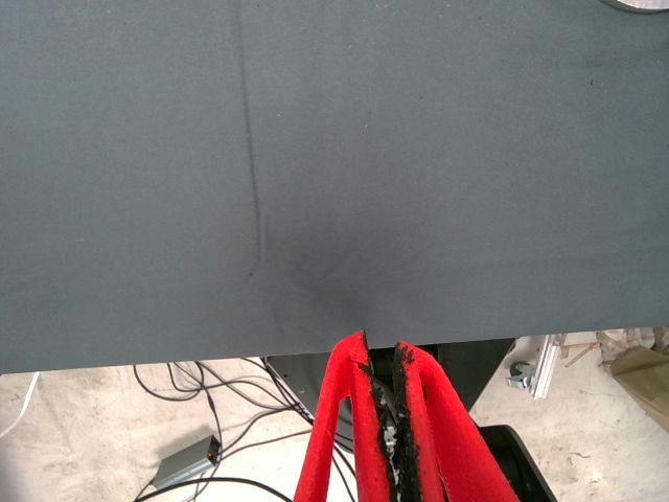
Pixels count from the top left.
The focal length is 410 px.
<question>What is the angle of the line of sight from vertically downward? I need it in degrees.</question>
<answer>19 deg.</answer>
